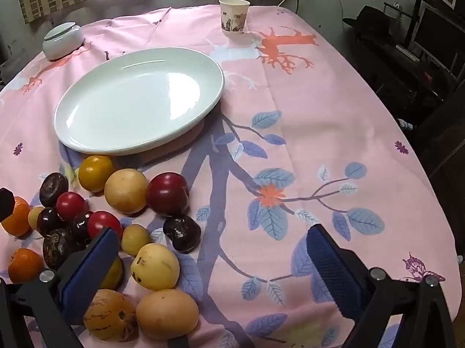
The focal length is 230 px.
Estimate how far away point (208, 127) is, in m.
0.282
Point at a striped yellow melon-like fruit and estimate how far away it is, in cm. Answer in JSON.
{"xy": [110, 316], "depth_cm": 11.2}
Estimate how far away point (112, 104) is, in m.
0.313
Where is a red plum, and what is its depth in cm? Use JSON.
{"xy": [168, 194], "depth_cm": 18.7}
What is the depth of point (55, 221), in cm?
17.7
